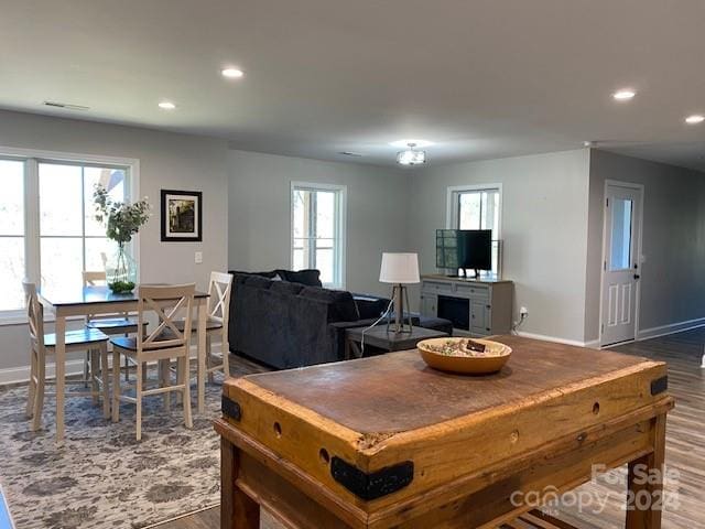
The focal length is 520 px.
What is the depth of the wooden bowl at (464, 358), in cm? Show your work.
Edge pixels: (416, 348), (511, 353)
Actual size ≈ 29.7 cm
Apparent size = sqrt((511 - 416)^2 + (353 - 348)^2) = 95 px
Depth = focal length * actual size / apparent size = 520 * 29.7 / 95 = 162.6 cm
